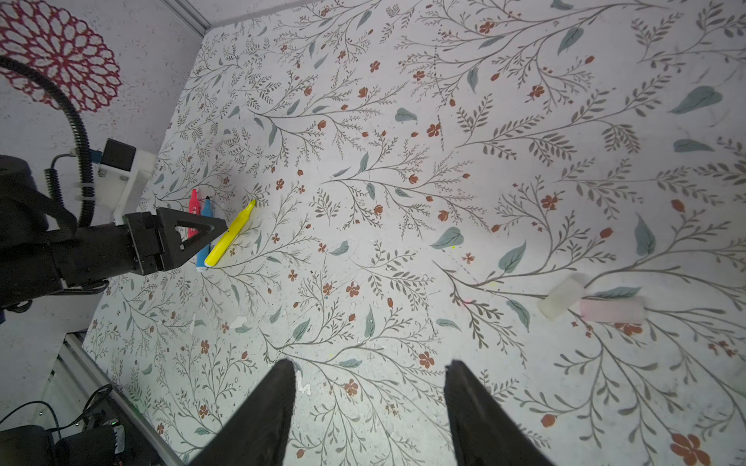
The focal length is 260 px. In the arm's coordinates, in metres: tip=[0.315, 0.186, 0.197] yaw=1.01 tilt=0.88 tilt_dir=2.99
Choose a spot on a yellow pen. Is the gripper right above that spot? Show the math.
Yellow pen: pixel (244, 214)
Spot straight below the gripper: (450, 338)
Gap right in the picture ≈ -0.290 m
Gap up in the picture ≈ 0.160 m
Picture right, in the arm's axes = (cos(yaw), sin(yaw)) = (cos(1.01), sin(1.01)) = (0.532, 0.847)
Picture up, in the arm's axes = (-sin(yaw), cos(yaw)) = (-0.847, 0.532)
Move = gap right × picture right + gap up × picture up = -0.290 × (0.532, 0.847) + 0.160 × (-0.847, 0.532) = (-0.290, -0.161) m
Target = tip + move = (0.315, 0.186) + (-0.290, -0.161) = (0.025, 0.025) m
Distance to move = √((-0.290)² + (-0.161)²) = 0.332 m
Lined up (within 0.02 m)? 0.332 ≥ 0.02, so no
